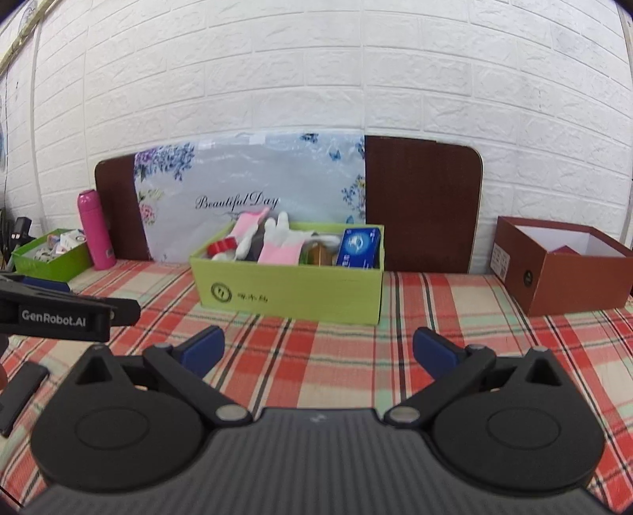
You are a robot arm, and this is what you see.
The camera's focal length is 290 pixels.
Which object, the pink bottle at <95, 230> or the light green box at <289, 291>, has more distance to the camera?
the pink bottle

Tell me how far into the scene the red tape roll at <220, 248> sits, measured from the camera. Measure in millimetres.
approximately 432 mm

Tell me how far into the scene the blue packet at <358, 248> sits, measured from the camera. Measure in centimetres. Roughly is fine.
approximately 43 cm

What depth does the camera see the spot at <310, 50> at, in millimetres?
approximately 430 mm

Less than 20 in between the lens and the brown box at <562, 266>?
yes

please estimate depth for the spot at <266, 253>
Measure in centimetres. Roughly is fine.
approximately 42 cm

